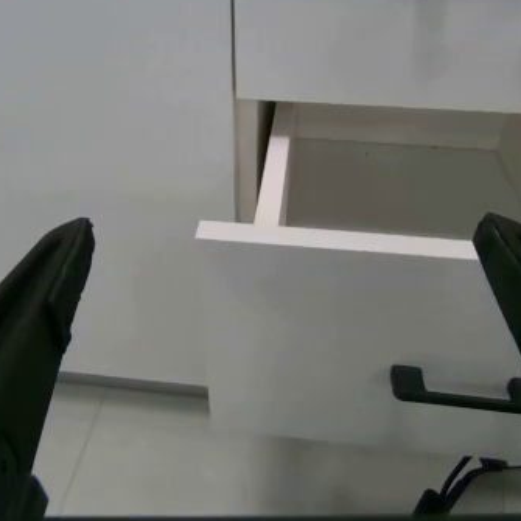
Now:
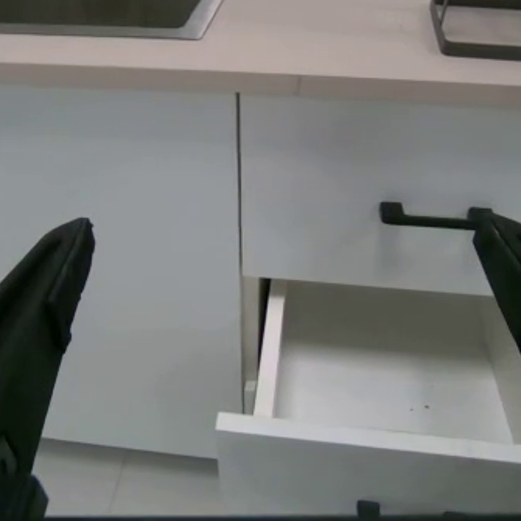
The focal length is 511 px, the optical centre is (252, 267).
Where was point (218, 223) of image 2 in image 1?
[203, 2]
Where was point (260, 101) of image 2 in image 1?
out of view
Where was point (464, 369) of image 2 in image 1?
hidden
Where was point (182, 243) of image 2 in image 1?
[157, 42]
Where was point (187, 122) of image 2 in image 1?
out of view
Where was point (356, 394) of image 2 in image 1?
hidden
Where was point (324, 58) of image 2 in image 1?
out of view
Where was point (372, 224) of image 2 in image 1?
out of view
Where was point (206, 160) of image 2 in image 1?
out of view
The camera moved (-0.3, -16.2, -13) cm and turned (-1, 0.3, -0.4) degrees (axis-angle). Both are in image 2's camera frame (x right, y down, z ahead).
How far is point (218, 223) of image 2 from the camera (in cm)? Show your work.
Match in image 1: (203, 2)
Lens distortion: small
Without the rotation = (203, 2) rotated by (1, -0.3, 0.4) degrees = (202, -10)
Parallax in y = -10 − 223 = -233 px
Pixels from centre = -10 − 267 = -277 px
Depth = (focal length × move down − pixels from centre × move ahead) / parallax = (511 × (-16.2) − (-277) × (-13)) / (-233) = (-8278.2 − 3601) / (-233) = -11879.2 / (-233) = 51.0 cm
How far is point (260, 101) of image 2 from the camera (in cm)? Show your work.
Match in image 1: out of view, so can't triangulate
Depth by eye ≈ 41.7 cm
